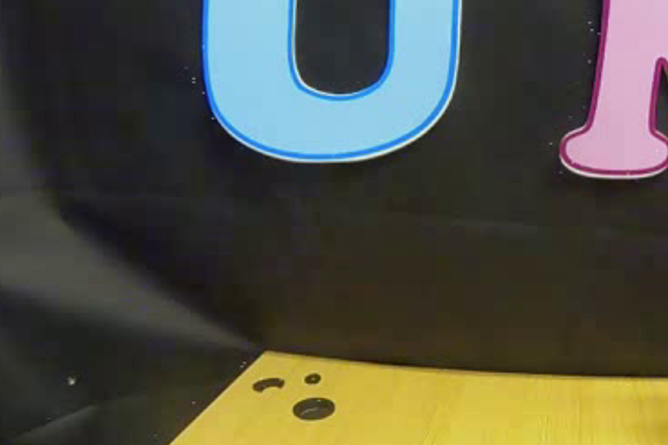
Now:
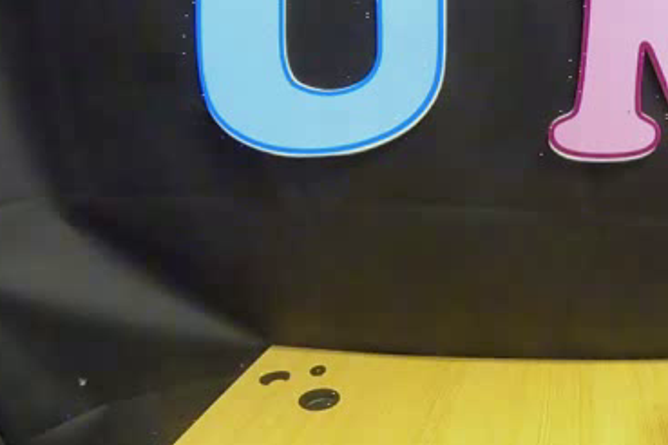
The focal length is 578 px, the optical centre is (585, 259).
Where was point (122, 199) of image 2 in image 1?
[119, 198]
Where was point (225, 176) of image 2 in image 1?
[225, 178]
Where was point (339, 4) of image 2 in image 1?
[351, 6]
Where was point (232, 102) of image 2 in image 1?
[237, 102]
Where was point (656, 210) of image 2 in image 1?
[664, 228]
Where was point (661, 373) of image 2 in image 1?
[661, 390]
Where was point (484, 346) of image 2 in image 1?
[483, 359]
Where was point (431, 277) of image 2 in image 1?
[433, 288]
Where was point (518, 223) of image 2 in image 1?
[524, 236]
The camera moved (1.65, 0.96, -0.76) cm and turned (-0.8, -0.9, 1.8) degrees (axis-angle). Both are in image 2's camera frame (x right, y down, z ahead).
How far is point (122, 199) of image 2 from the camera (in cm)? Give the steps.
Same point in image 1: (119, 198)
Lens distortion: too large to triangulate
Depth by eye ≈ 52.6 cm
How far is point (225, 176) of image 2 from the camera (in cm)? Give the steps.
Same point in image 1: (225, 178)
Lens distortion: too large to triangulate
Depth by eye ≈ 54.3 cm
